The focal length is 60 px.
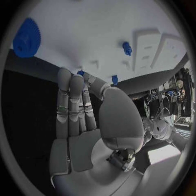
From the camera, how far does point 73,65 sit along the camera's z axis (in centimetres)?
11.4

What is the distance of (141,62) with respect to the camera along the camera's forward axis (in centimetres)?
10.0

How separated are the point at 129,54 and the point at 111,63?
55 mm

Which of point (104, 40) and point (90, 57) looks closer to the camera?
point (104, 40)

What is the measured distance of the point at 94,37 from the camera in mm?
66

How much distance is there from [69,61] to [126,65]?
0.139 metres

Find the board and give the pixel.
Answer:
(90, 28)

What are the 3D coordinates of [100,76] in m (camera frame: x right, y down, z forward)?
(0.014, -0.056, 0.179)

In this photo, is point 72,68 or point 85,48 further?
point 72,68

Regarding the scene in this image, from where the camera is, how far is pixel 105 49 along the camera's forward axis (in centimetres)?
8.6

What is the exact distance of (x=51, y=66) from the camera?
0.102 meters

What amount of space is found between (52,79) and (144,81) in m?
0.433

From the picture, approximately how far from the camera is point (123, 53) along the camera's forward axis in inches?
3.64

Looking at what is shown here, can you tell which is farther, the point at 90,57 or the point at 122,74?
the point at 122,74

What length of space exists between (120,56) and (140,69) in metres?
0.100

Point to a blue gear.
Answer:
[26,38]

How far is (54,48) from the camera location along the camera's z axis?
2.52 inches

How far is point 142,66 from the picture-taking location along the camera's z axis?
113 millimetres

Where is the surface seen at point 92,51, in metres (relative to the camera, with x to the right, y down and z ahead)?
(-0.008, -0.070, 0.088)
